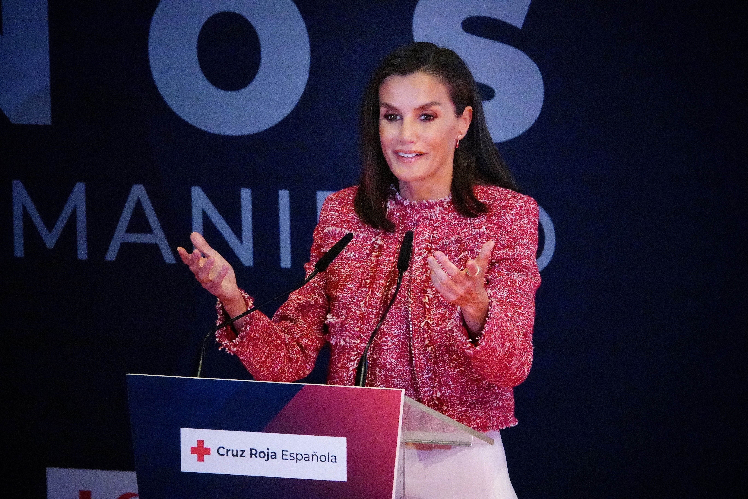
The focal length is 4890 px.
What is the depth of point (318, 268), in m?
6.882
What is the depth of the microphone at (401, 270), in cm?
685.1
